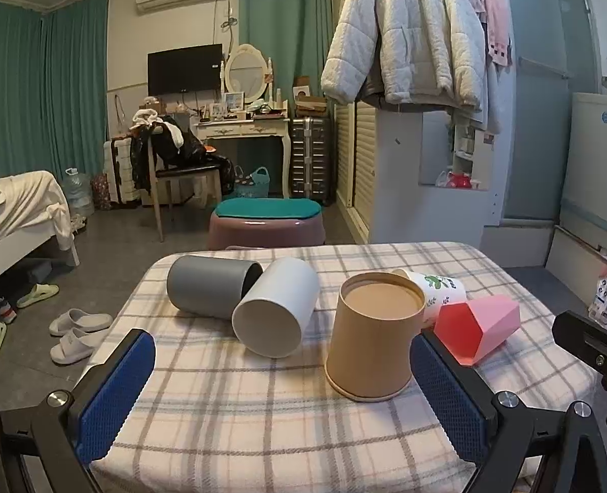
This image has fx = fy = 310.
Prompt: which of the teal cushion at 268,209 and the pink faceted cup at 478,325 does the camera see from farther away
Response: The teal cushion sits farther back.

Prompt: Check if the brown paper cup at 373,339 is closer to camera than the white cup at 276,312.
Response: yes

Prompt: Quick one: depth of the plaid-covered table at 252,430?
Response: That's 21.6cm.

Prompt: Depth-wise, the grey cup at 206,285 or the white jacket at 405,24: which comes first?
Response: The grey cup is in front.

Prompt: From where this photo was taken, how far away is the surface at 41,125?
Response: Roughly 241.2cm.

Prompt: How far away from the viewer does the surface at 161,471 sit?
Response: The surface at 161,471 sits about 16.9cm away.

